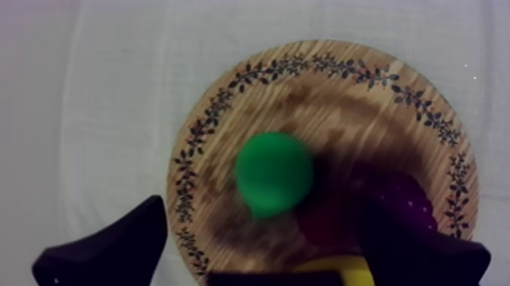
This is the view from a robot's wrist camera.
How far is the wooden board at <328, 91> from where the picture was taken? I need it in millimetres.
266 mm, roughly.
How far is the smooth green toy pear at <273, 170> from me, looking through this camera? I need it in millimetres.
The smooth green toy pear at <273, 170> sits about 227 mm away.
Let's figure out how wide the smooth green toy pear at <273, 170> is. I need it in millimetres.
Maybe 64 mm.
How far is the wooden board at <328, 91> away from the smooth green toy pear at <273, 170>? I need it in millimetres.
Around 96 mm.
